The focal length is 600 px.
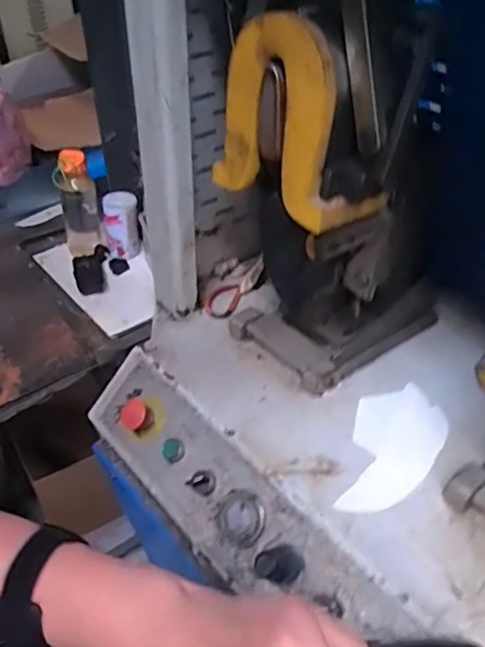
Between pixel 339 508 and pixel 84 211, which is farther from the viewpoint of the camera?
pixel 84 211

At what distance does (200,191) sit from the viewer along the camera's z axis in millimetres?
826

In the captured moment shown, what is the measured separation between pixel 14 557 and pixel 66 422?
1.05 metres

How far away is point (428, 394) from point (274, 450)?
20.9 cm

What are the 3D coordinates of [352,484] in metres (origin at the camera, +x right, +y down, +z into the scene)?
(0.117, 0.172, 0.636)

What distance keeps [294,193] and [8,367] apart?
0.60 metres

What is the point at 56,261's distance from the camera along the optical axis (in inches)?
43.81

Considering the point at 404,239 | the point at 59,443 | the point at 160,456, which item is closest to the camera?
the point at 160,456

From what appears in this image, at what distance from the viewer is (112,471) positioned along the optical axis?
30.00 inches

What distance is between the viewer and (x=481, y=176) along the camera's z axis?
76.6 centimetres

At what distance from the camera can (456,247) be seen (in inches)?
32.07

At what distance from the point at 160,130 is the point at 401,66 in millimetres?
287

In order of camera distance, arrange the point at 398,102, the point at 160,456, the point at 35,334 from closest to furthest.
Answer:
the point at 398,102 → the point at 160,456 → the point at 35,334

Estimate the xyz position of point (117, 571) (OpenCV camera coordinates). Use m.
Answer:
(-0.072, 0.143, 0.332)

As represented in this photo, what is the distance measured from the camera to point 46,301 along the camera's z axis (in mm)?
1058

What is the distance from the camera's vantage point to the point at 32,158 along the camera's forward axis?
1166mm

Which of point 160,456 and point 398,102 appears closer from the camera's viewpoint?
point 398,102

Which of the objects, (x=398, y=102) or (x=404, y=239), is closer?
(x=398, y=102)

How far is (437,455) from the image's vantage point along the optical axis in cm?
66.7

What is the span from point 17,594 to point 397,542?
1.256 feet

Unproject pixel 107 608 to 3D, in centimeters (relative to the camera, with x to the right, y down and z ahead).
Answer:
(-7.6, 16.1, 32.3)

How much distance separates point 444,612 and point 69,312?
75.3cm

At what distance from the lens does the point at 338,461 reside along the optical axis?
658 millimetres
